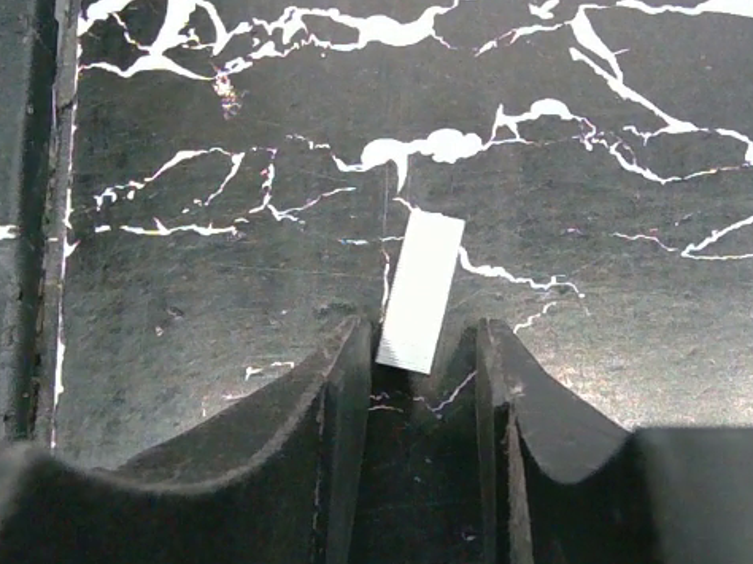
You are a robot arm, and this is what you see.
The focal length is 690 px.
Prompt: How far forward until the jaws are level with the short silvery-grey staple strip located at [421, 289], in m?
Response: 0.012 m

